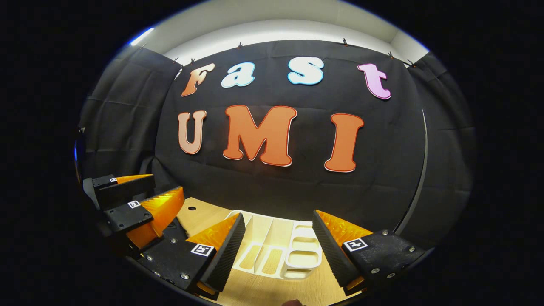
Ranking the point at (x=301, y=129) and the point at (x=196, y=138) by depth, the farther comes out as the point at (x=196, y=138).
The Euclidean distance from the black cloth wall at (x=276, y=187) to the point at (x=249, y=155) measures 21.9 centimeters.
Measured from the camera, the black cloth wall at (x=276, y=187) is 65.5 centimeters away.
